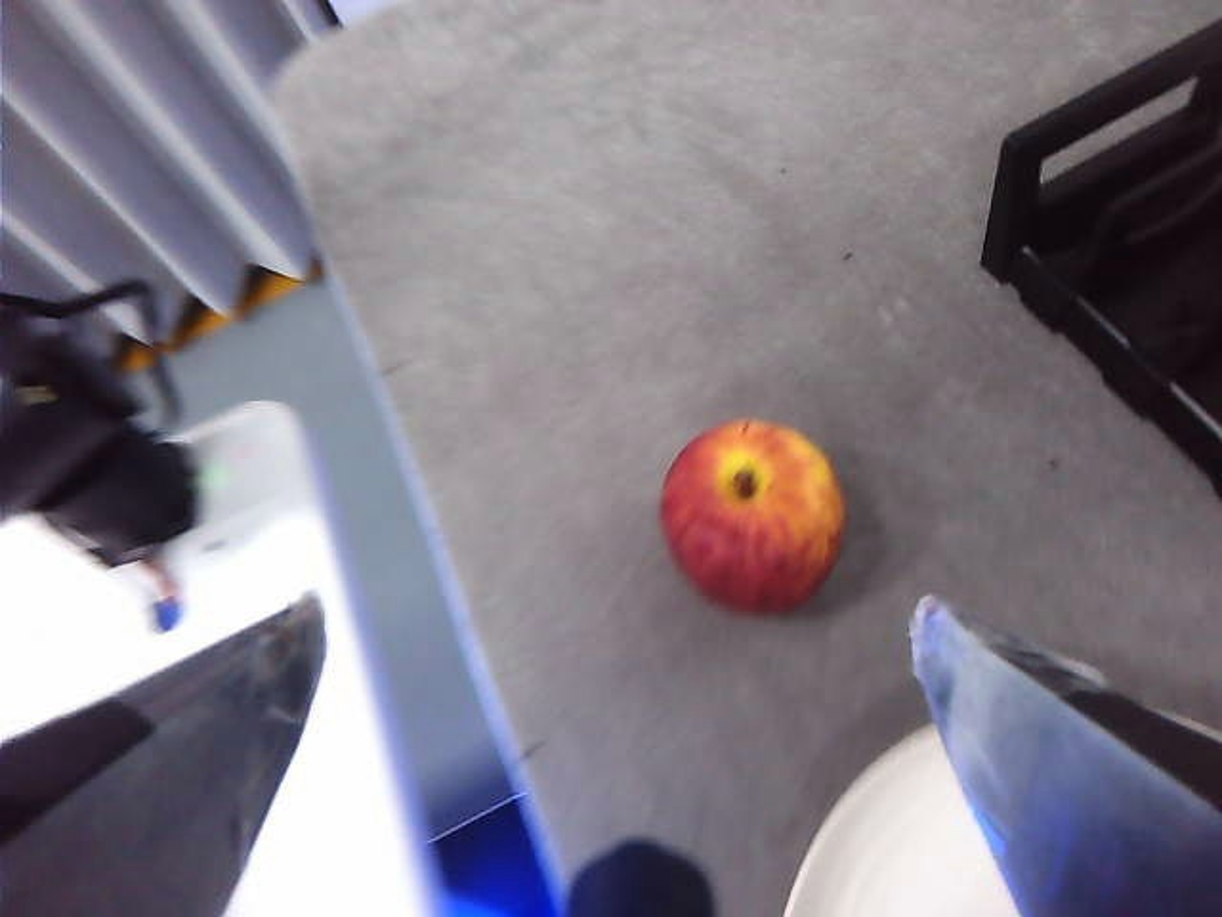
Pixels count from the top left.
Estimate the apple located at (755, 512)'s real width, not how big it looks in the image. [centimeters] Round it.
About 7 centimeters

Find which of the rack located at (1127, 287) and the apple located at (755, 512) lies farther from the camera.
The rack

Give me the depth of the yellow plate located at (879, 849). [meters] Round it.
About 0.30 meters

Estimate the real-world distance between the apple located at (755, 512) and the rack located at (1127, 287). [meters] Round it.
About 0.21 meters

